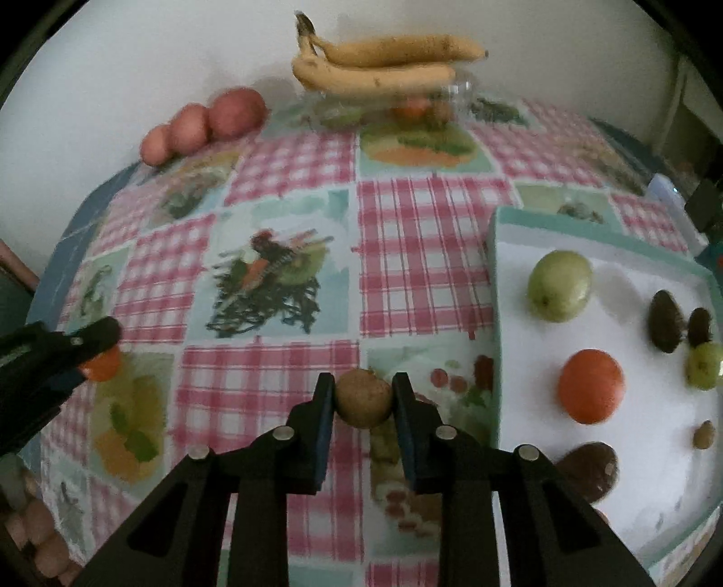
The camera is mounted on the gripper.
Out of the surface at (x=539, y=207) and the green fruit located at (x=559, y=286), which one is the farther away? surface at (x=539, y=207)
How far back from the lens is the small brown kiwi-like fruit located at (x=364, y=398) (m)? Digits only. 0.108
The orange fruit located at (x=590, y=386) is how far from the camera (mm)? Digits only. 92
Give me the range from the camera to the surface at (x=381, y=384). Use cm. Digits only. 11.3
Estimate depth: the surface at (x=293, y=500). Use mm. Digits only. 117
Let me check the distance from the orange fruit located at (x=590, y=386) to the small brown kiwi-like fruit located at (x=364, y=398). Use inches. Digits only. 4.2
